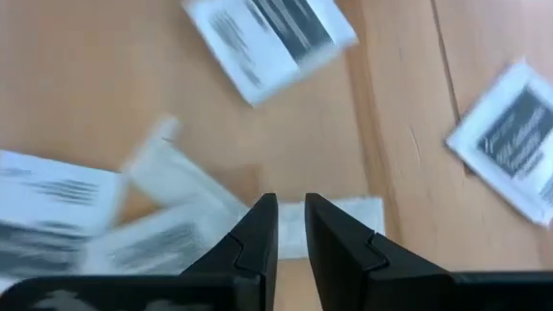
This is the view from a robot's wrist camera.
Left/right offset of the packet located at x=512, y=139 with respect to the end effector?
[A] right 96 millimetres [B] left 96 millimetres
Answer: [A]
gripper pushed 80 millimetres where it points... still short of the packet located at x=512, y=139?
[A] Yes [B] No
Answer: [B]
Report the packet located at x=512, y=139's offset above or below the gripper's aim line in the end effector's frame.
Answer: Up 15 millimetres.
